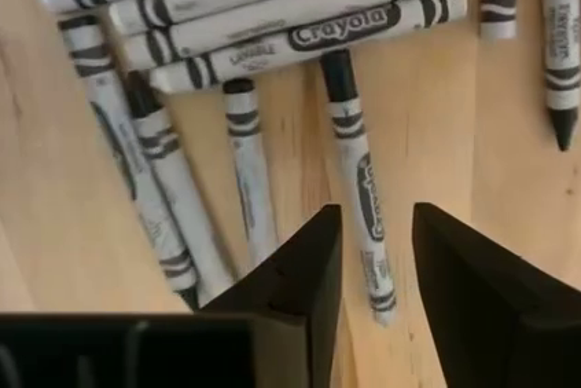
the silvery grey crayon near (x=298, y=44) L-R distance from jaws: 2 centimetres to the left
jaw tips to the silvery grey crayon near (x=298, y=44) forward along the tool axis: 2 centimetres
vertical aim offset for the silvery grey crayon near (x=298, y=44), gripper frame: 4 centimetres up
